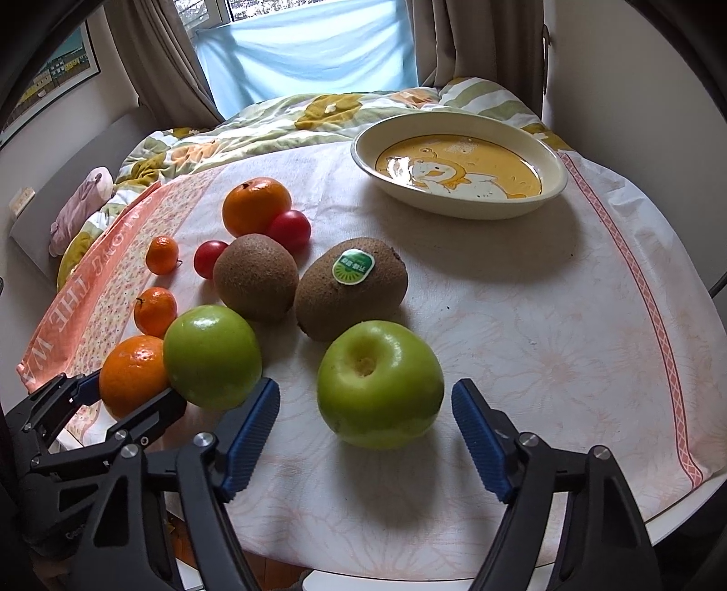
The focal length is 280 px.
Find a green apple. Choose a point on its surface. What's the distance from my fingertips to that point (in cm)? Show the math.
Where the fingertips would meet: pixel (366, 387), depth ≈ 12.9 cm
Green apple: pixel (380, 376), depth ≈ 9.3 cm
Forward = object depth - fingertip depth = 9.3 - 12.9 = -3.6 cm
Right of the fingertips ≈ 0.4 cm
Down from the fingertips ≈ -1.4 cm
Distance = √(forward² + right² + down²) = √((-3.6)² + 0.4² + (-1.4)²) = 3.9 cm
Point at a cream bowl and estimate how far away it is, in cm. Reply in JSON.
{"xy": [375, 140], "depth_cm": 24.7}
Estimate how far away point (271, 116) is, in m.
0.896
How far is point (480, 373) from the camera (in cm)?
13.3
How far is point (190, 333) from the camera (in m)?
0.113
